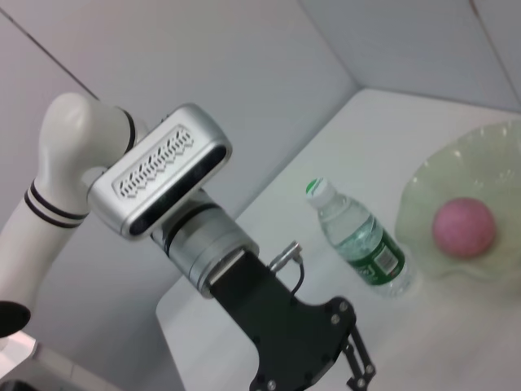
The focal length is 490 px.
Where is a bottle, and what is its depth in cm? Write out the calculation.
Pixel: (358, 243)
Endpoints: (338, 253), (377, 219)
Size in pixels = sqrt((377 - 338)^2 + (253 - 219)^2) = 52 px
Real size: about 5.9 cm
Distance = focal length * real size / size in pixels = 490 * 5.9 / 52 = 55.6 cm
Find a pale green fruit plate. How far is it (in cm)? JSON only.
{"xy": [423, 204], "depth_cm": 61.1}
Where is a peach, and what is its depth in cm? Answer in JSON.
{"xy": [464, 228], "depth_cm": 53.3}
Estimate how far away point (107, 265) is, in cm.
90.4
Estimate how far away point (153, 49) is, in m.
0.830
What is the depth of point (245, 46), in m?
0.891
